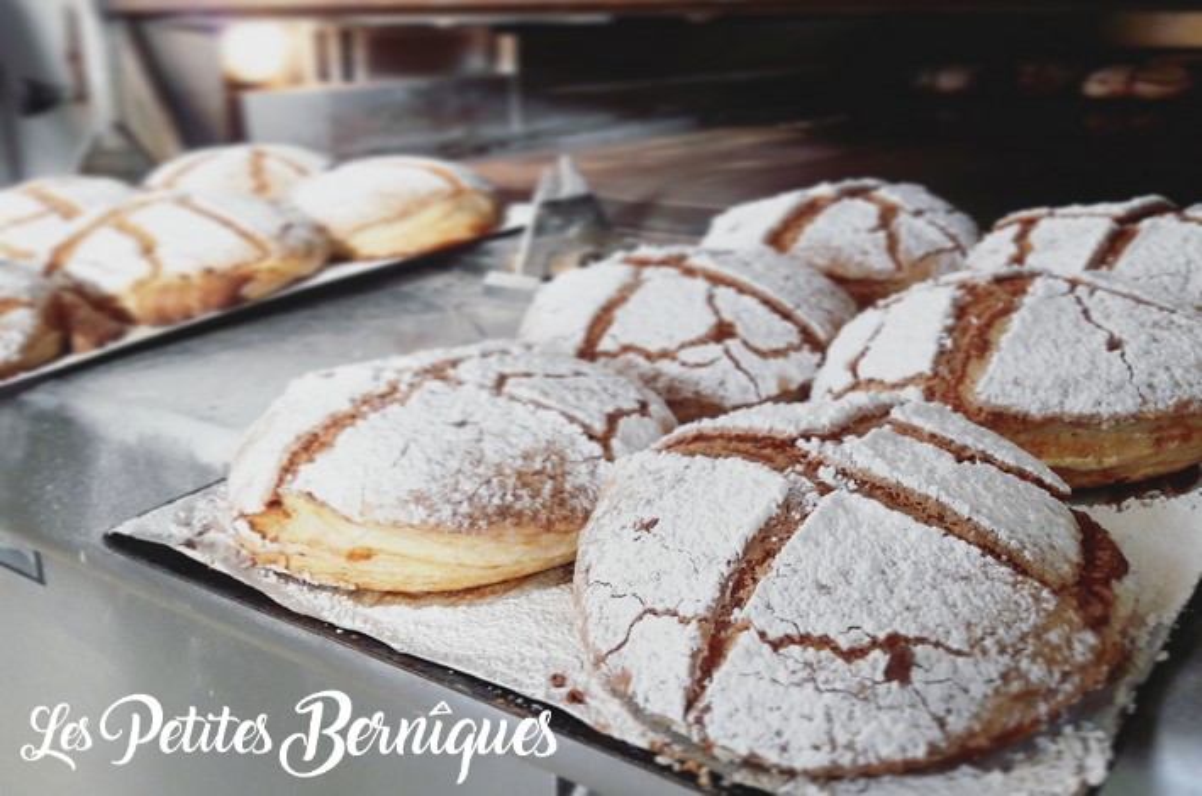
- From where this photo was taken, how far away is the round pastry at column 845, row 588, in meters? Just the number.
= 0.514
